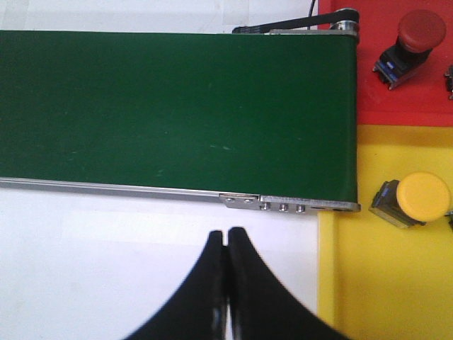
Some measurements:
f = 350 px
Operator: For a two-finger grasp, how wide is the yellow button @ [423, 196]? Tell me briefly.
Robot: 3.8 centimeters, roughly.
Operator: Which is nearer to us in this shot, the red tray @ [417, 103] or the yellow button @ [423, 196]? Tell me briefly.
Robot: Pretty sure it's the yellow button.
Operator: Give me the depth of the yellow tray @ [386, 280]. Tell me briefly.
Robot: 32.0 centimeters from the camera.
